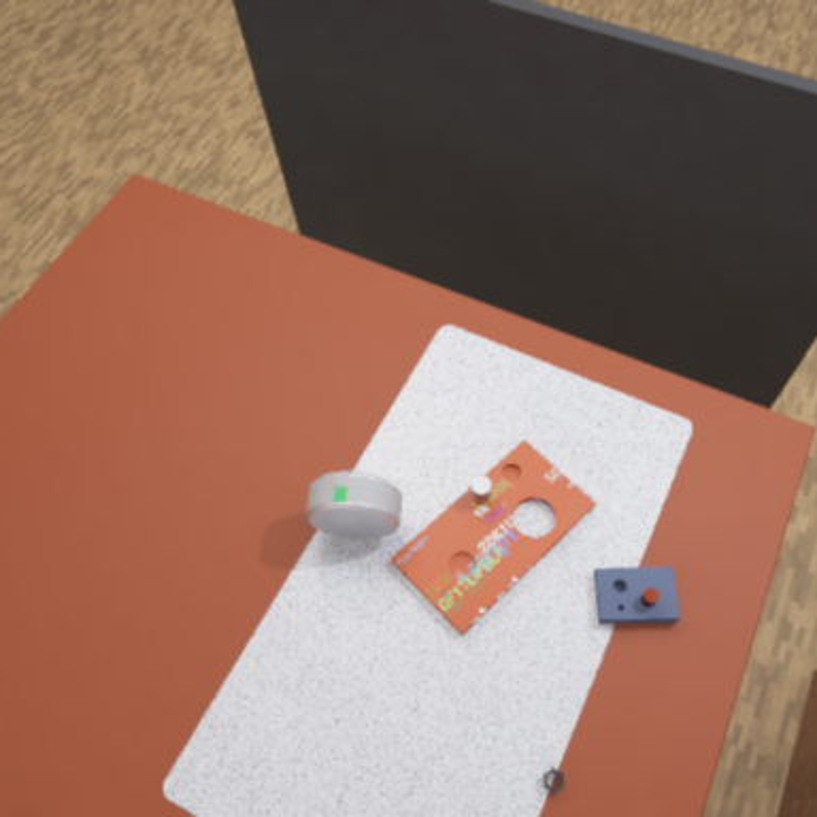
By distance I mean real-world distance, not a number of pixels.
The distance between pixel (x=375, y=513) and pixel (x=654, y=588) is 25.2 centimeters.
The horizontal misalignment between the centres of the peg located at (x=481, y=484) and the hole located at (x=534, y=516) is 5.4 centimeters.
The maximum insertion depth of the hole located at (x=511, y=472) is 0.8 centimeters.
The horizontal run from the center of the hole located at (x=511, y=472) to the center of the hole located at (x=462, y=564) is 10.4 centimeters.
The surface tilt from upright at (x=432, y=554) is 90 degrees.
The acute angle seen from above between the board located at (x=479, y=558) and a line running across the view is 42 degrees.
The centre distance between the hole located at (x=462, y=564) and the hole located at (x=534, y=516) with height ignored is 8.2 centimeters.
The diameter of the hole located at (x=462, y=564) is 2.5 centimeters.
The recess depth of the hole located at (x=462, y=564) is 0.6 centimeters.
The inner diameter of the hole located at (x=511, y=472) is 1.9 centimeters.
